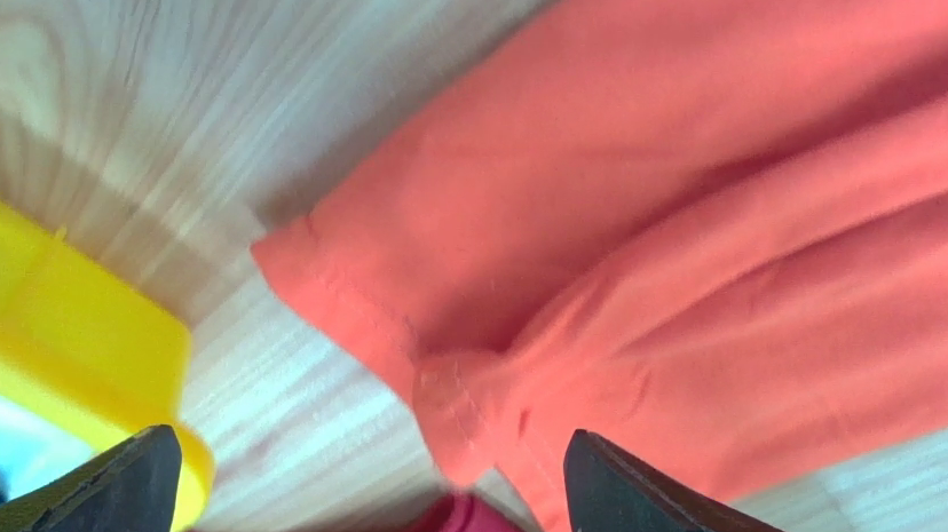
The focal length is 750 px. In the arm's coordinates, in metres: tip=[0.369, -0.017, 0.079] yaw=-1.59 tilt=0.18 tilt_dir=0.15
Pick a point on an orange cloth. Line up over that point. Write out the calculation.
Orange cloth: pixel (713, 239)
Where the gripper would land: (382, 264)
Offset right in the image ≈ 0.084 m
Offset up in the image ≈ 0.014 m
Image right, in the arm's axes = (cos(yaw), sin(yaw)) = (cos(-1.59), sin(-1.59)) = (-0.019, -1.000)
Image up, in the arm's axes = (-sin(yaw), cos(yaw)) = (1.000, -0.019)
Move = offset right × image right + offset up × image up = 0.084 × (-0.019, -1.000) + 0.014 × (1.000, -0.019) = (0.012, -0.084) m
Target = tip + move = (0.369, -0.017) + (0.012, -0.084) = (0.381, -0.101) m
Distance to move = √(0.012² + (-0.084)²) = 0.085 m
Lined up already (within 0.02 m)? 0.085 ≥ 0.02, so no
